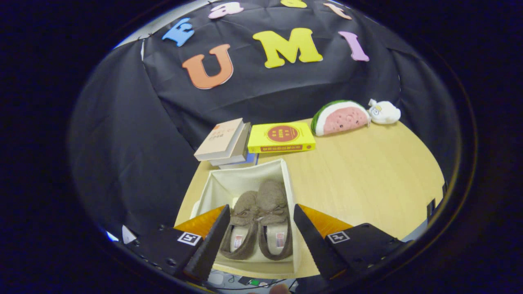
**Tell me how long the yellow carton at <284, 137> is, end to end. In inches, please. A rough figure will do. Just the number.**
10

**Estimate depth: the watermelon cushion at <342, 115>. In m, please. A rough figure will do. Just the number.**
0.48

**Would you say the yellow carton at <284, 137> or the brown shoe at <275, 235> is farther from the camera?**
yellow carton

